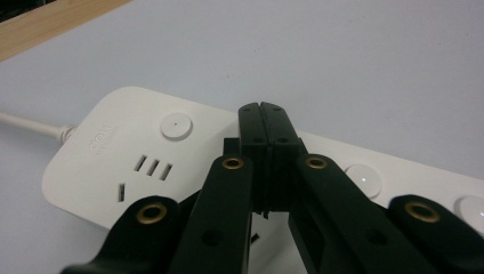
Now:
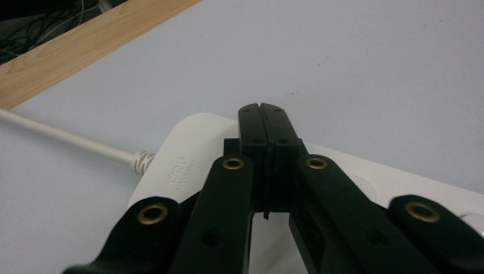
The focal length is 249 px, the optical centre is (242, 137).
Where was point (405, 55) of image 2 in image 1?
[335, 44]
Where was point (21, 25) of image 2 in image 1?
out of view
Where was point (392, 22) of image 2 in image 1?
[325, 16]
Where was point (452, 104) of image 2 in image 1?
[371, 85]
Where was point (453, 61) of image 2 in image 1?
[375, 49]
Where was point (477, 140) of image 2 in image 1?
[389, 116]
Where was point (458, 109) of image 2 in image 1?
[376, 89]
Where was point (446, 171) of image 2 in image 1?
[362, 142]
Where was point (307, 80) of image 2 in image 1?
[245, 65]
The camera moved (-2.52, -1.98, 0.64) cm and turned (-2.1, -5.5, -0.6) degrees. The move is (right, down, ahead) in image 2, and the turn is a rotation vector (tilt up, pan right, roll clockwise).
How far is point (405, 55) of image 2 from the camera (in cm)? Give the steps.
Same point in image 1: (335, 44)
Lens distortion: small
Corrected for the turn = (335, 44) rotated by (2.1, 5.5, 0.6) degrees = (366, 30)
Parallax in x = 366 - 405 = -39 px
Pixels from centre = 366 - 242 = 124 px
Depth = (focal length * move right - pixels from centre * move ahead) / parallax = (249 * (-2.52) - 124 * 0.64) / (-39) = (-627.48 - 79.36) / (-39) = -706.84 / (-39) = 18.1 cm
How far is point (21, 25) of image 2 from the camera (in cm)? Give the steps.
Same point in image 1: out of view, so can't triangulate
Estimated depth ≈ 136.1 cm
